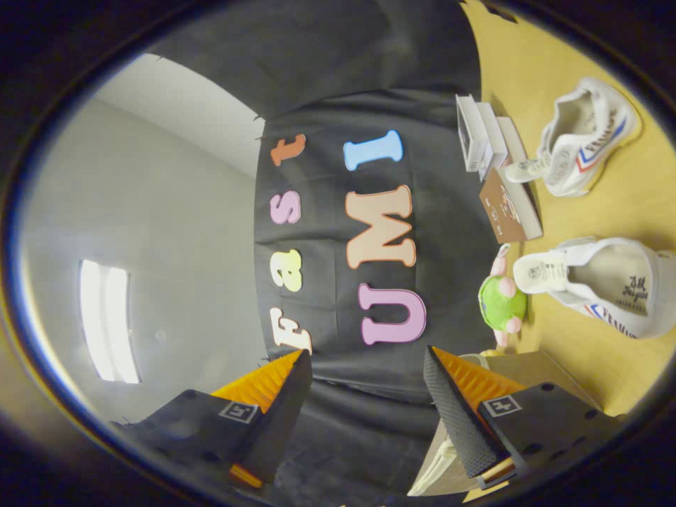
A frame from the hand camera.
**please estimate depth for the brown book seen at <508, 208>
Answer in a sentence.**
Seen from the camera, the brown book seen at <508, 208> lies at a depth of 38.5 cm.

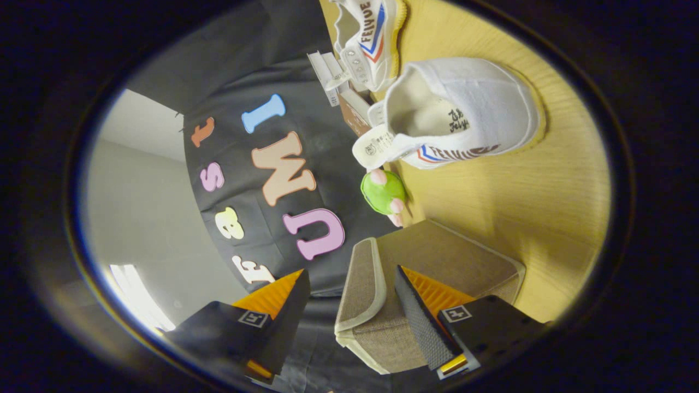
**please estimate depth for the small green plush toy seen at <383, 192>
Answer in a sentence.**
Seen from the camera, the small green plush toy seen at <383, 192> lies at a depth of 45.1 cm.

